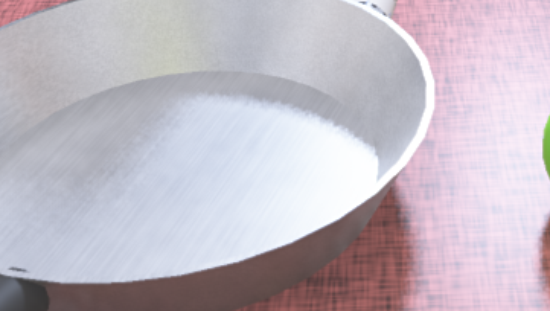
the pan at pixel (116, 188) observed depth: 49 cm
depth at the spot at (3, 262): 45 cm
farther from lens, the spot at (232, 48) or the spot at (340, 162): The spot at (232, 48)
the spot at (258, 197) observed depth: 47 cm
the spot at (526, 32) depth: 57 cm
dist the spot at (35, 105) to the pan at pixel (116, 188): 8 cm
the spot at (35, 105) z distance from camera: 54 cm
